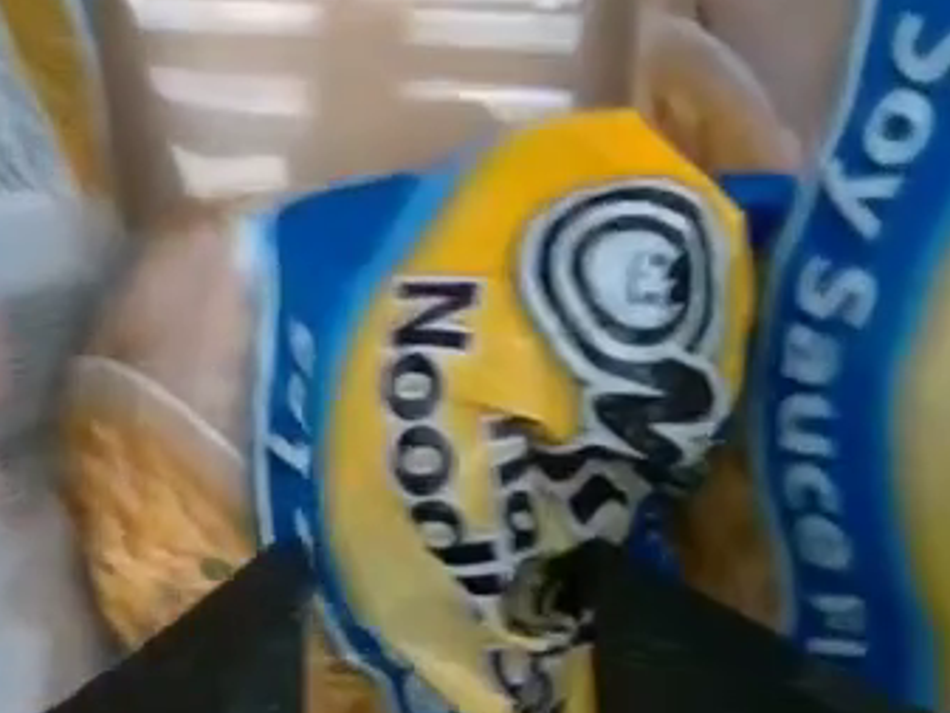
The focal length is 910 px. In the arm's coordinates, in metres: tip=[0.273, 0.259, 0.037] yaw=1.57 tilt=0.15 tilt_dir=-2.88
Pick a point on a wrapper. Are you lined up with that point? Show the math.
Wrapper: pixel (553, 539)
Going straight down, the gripper lands at: (449, 572)
Error right in the picture: about 0.010 m
Error up in the picture: about 0.010 m
Picture right, in the arm's axes = (cos(yaw), sin(yaw)) = (cos(1.57), sin(1.57)) = (0.001, 1.000)
Picture up, in the arm's axes = (-sin(yaw), cos(yaw)) = (-1.000, 0.001)
Move = error right * picture right + error up * picture up = 0.010 * (0.001, 1.000) + 0.010 * (-1.000, 0.001) = (-0.010, 0.010) m
New position = tip + move = (0.273, 0.259) + (-0.010, 0.010) = (0.263, 0.269) m
Distance to move = sqrt((-0.010)^2 + 0.010^2) = 0.014 m
Lined up (within 0.02 m)? 0.014 < 0.02, so yes
